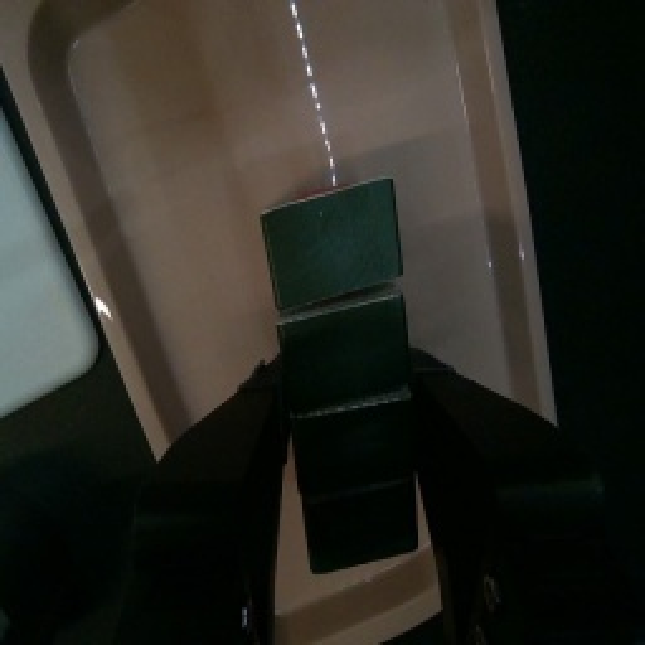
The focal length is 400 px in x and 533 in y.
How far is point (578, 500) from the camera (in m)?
0.071
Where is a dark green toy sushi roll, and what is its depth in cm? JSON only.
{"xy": [336, 253], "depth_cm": 10.7}
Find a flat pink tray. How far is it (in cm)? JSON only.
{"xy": [228, 152], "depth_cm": 13.9}
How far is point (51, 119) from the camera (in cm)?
12.2
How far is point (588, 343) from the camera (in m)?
0.178
